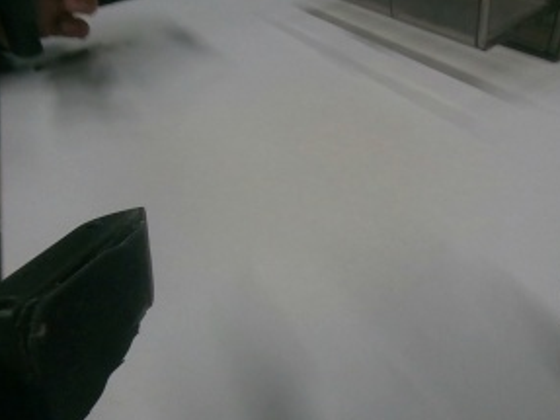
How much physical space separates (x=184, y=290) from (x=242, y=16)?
32.4 centimetres

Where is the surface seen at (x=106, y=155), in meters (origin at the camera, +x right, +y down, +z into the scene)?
(-0.108, -0.034, 0.273)

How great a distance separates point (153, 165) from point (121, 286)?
0.189 m

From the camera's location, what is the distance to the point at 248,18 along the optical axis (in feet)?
1.342

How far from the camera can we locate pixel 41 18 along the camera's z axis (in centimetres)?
36.9

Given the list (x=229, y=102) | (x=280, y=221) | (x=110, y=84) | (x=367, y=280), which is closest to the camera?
(x=367, y=280)

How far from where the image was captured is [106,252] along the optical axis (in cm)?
7.4

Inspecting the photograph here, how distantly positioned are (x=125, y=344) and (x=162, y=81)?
0.293m

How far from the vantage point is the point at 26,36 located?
0.337 metres

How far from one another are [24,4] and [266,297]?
22.9cm

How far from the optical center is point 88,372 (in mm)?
70

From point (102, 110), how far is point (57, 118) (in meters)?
0.033

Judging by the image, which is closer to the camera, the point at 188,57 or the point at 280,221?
the point at 280,221

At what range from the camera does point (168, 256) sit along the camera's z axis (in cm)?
20.1

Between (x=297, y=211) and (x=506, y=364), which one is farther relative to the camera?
(x=297, y=211)

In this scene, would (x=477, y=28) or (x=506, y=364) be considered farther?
(x=477, y=28)

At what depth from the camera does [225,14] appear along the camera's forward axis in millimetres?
429

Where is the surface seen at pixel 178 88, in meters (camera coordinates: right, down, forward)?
(-0.076, -0.091, 0.324)

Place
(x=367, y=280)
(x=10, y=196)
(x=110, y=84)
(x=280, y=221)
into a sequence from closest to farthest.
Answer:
1. (x=367, y=280)
2. (x=280, y=221)
3. (x=10, y=196)
4. (x=110, y=84)

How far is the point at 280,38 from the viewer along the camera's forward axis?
14.30 inches

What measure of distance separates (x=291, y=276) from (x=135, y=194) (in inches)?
4.30

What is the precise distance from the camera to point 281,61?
0.329m

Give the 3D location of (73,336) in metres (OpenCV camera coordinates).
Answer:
(-0.031, 0.019, 0.066)
